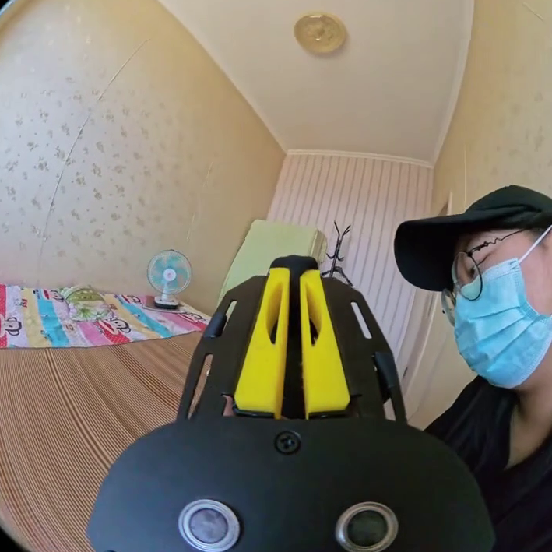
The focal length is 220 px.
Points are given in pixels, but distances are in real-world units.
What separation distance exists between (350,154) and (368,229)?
1.238 meters

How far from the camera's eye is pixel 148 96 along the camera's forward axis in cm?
126.9

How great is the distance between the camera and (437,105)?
141.5 centimetres

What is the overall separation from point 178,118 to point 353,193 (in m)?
2.349

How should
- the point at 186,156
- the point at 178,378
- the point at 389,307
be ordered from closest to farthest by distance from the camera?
the point at 178,378
the point at 186,156
the point at 389,307

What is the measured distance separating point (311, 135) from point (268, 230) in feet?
5.016

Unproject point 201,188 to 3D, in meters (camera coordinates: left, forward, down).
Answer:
(0.781, 2.097, -0.884)

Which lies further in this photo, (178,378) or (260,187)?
(260,187)

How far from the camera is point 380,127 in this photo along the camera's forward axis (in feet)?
6.990

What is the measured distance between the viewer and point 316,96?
1967 mm

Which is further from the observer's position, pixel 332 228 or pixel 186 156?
pixel 332 228

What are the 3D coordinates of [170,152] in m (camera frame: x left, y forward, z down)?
(0.961, 1.668, -1.079)

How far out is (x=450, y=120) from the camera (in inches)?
59.56

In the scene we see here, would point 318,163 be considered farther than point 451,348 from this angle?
Yes

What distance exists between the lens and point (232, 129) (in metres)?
2.197

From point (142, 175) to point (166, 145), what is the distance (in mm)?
359

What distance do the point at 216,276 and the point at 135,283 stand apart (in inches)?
40.85

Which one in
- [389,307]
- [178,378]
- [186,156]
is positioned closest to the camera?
[178,378]

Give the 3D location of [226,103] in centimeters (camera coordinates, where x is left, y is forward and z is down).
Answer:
(59.9, 199.2, -192.5)

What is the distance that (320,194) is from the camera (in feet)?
9.824

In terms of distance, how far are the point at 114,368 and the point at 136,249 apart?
47.51 inches

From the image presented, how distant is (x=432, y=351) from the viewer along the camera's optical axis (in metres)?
1.283

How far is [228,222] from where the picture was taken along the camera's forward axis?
259.0 cm
